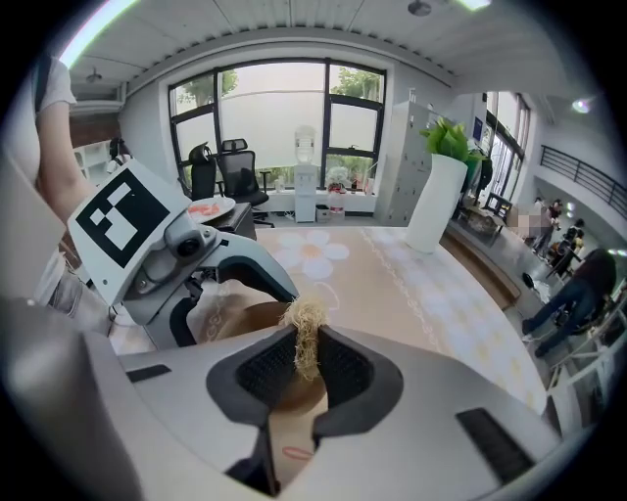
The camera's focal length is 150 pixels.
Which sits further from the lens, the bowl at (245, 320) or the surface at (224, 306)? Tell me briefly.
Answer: The more distant is the surface at (224, 306).
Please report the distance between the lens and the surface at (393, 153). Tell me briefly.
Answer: It's 1.67 m away.
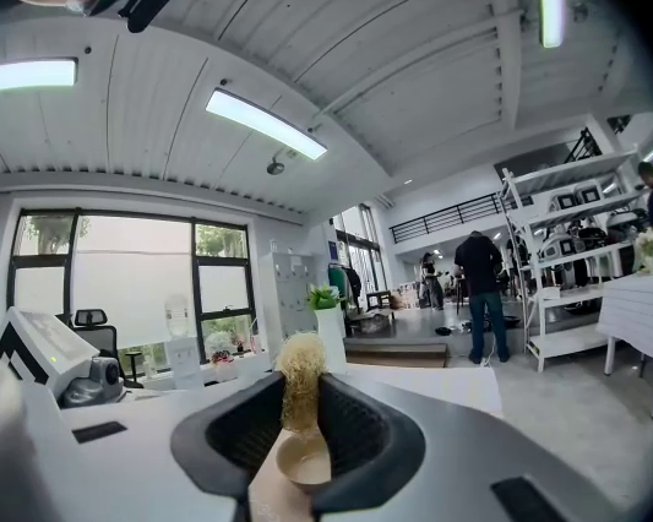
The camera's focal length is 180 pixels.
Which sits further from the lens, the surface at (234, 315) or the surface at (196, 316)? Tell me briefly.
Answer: The more distant is the surface at (234, 315).
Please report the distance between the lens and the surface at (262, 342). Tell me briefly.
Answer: It's 2.56 m away.
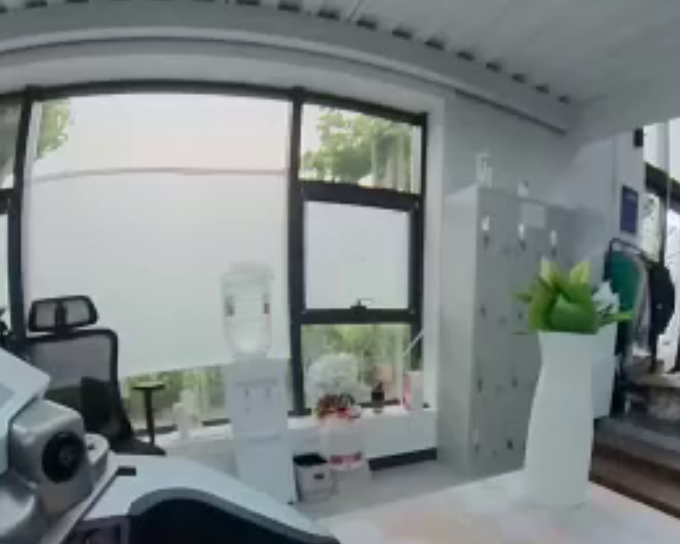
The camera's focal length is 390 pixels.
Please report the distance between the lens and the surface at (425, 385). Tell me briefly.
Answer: It's 2.73 m away.
